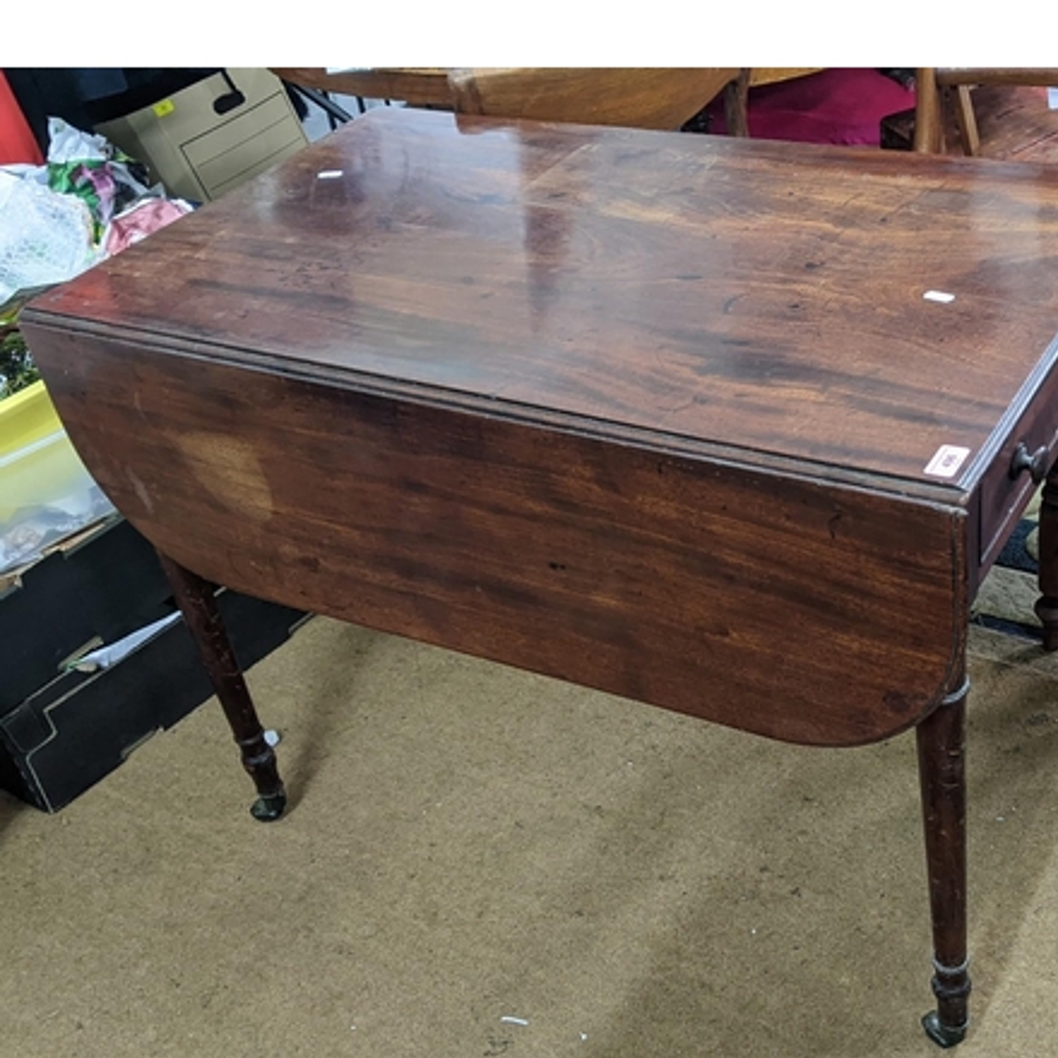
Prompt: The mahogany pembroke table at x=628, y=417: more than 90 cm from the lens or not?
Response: yes

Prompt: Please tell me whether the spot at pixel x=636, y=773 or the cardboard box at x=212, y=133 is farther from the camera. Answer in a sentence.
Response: Between the spot at pixel x=636, y=773 and the cardboard box at x=212, y=133, the greater distance from the camera belongs to the cardboard box at x=212, y=133.

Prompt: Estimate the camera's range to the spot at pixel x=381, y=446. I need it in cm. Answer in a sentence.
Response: As far as I can tell, the spot at pixel x=381, y=446 is 237 cm from the camera.

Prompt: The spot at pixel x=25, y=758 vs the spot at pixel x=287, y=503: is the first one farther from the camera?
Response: yes

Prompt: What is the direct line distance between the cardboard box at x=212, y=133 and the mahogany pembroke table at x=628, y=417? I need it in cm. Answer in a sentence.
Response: The cardboard box at x=212, y=133 and the mahogany pembroke table at x=628, y=417 are 172 cm apart.

